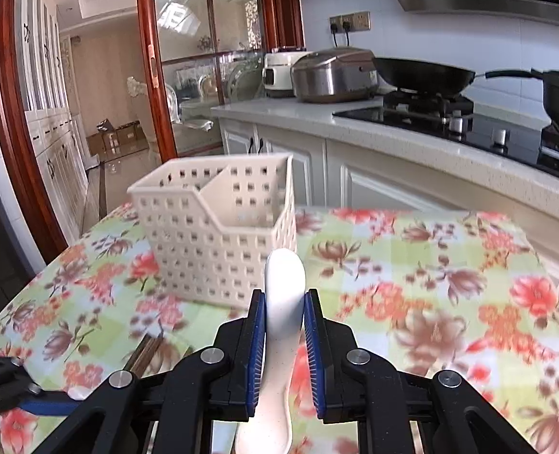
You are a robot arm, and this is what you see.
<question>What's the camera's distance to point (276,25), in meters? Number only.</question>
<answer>1.384</answer>
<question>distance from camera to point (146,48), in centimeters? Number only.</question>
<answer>111.7</answer>
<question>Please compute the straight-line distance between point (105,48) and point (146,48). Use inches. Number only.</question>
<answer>184.2</answer>
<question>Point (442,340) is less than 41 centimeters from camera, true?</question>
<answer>Yes.</answer>
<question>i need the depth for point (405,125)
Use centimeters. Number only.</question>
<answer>60.5</answer>
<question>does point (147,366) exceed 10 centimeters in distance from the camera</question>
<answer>Yes.</answer>
